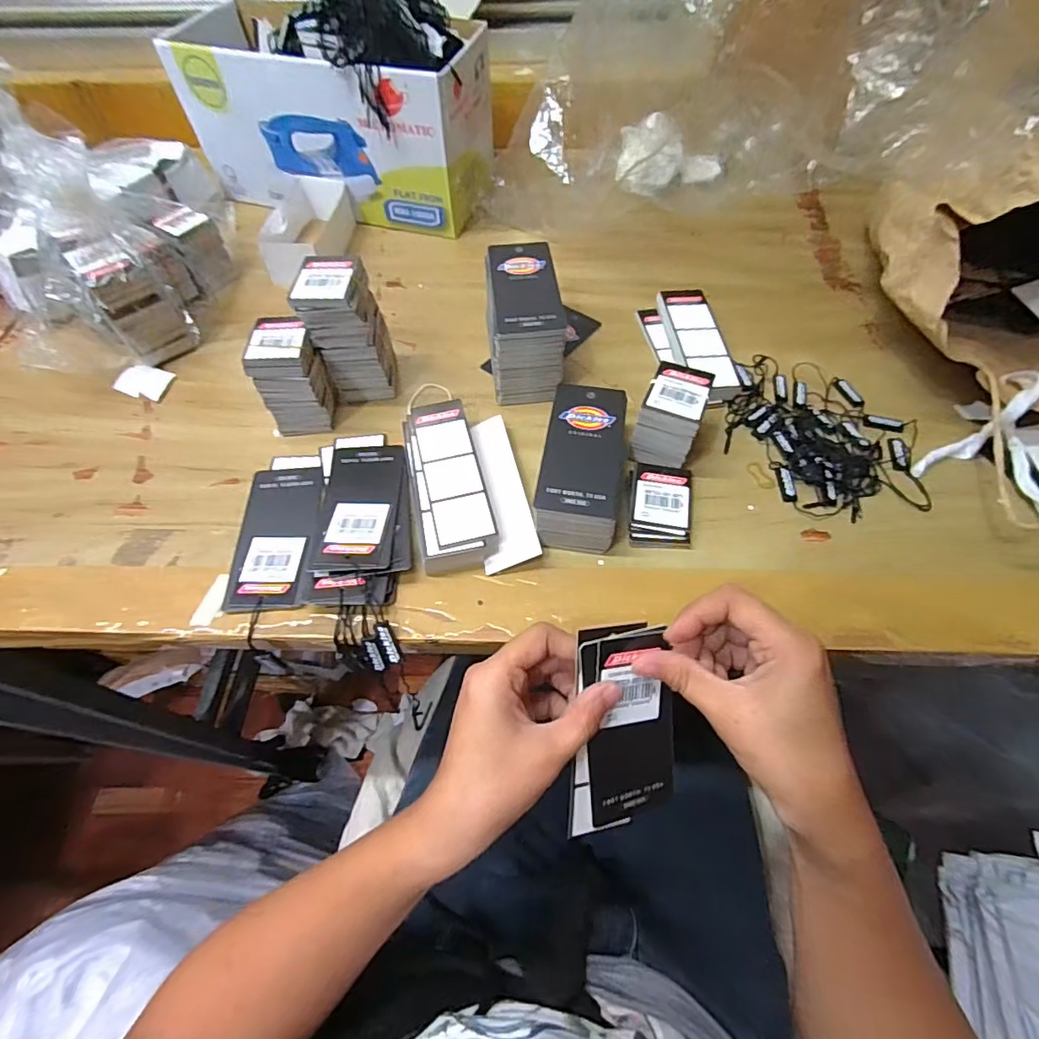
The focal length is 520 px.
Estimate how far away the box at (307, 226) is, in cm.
49.3
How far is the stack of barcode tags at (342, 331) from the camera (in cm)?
38.0
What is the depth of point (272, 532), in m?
0.339
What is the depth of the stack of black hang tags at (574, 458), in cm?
35.1
